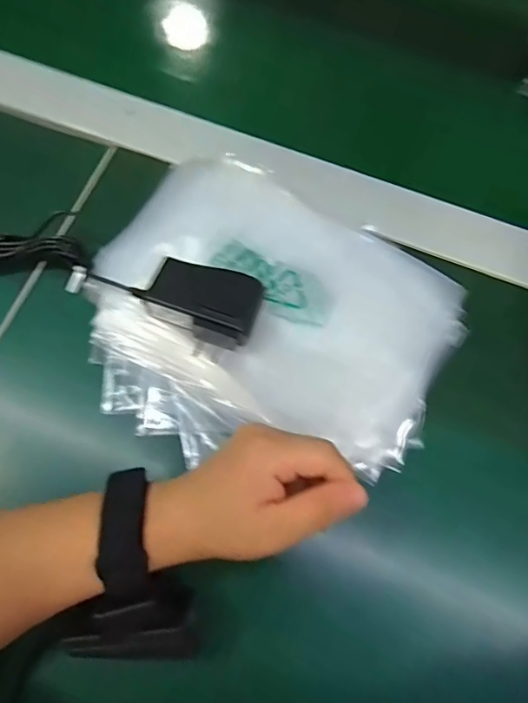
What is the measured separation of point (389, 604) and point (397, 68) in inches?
17.79

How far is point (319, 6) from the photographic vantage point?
1.328 feet

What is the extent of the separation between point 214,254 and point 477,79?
0.272 metres

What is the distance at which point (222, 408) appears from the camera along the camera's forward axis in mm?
350

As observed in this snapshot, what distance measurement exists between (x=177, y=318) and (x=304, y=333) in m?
0.085

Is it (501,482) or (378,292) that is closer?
(378,292)

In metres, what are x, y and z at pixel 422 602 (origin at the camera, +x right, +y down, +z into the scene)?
(0.132, 0.210, 0.425)

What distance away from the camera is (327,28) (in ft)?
1.350

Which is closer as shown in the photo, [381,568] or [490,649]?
[490,649]

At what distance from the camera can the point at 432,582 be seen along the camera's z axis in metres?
0.427

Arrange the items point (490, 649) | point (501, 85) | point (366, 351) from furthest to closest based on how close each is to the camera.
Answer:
point (501, 85) > point (490, 649) > point (366, 351)

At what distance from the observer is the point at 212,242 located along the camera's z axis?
37.5cm

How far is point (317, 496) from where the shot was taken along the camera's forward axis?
265 millimetres

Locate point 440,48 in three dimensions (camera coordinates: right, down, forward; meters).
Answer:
(0.145, -0.249, 0.418)

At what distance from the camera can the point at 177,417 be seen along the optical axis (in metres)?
0.349

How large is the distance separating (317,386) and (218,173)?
199 mm

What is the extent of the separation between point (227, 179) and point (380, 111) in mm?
149

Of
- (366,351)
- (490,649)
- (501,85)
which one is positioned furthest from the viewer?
(501,85)

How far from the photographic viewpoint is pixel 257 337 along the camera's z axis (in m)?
0.342

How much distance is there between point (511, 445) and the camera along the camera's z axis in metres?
0.427

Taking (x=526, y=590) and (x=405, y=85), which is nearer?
(x=526, y=590)

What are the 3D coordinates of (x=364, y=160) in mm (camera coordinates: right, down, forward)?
(90, -171, 456)

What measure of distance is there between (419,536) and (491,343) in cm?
18.0
